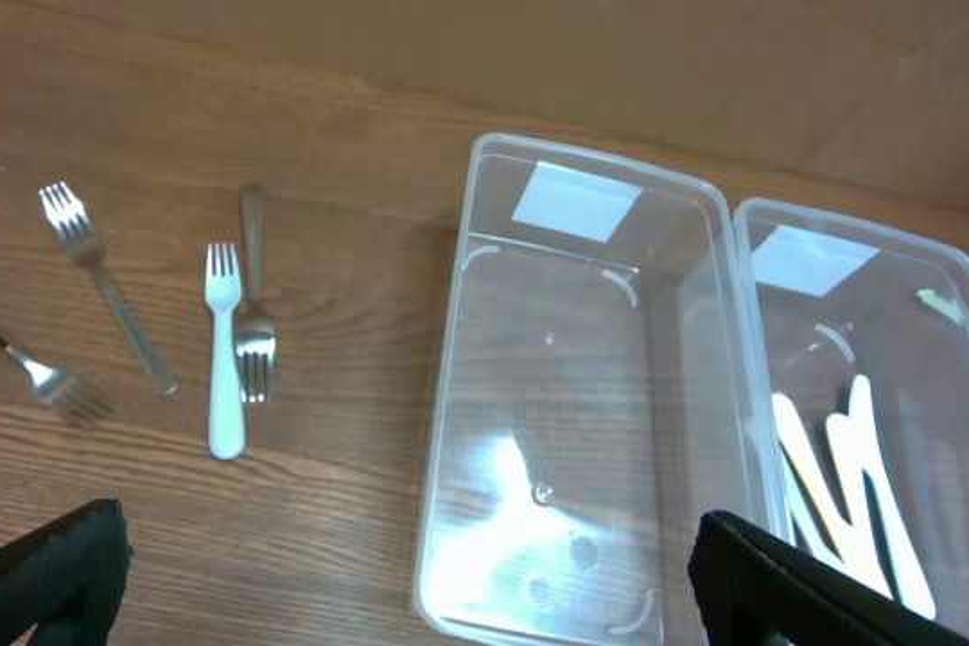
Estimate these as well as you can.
(1) In the camera image, with column numbers increasing leftward, does the metal fork at (81, 241) have a larger or smaller column number than the gripper?
Solution: larger
(2) If the image were mistakenly rotated 180 degrees, which side of centre would the white plastic fork at (221, 279) land on, left or right?
Solution: right
(3) If the arm jogs its gripper a bit to the right in the camera image, does that move it away from or toward the metal fork at (81, 241)?
Solution: away from
